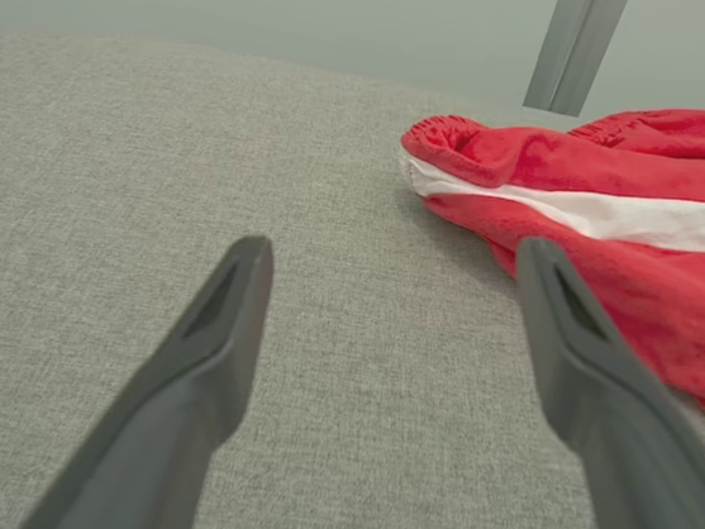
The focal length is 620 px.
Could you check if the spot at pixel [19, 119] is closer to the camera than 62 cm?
yes
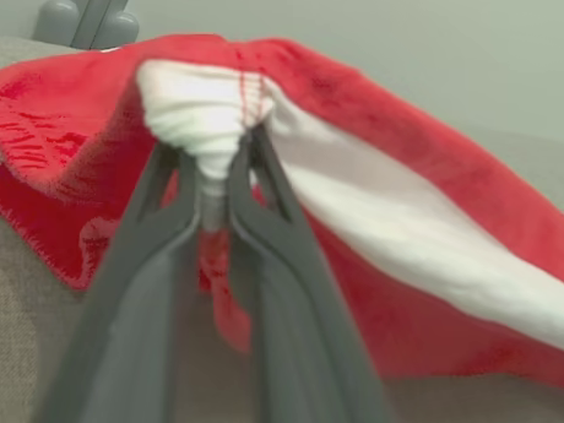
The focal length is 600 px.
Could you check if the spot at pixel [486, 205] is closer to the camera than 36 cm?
yes
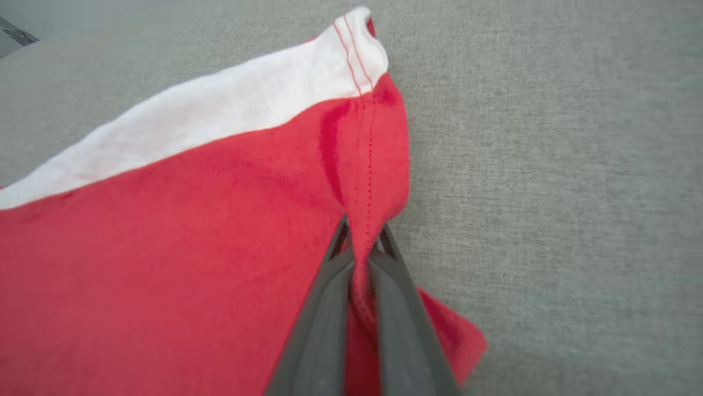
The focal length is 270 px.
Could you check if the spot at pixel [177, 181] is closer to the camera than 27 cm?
yes
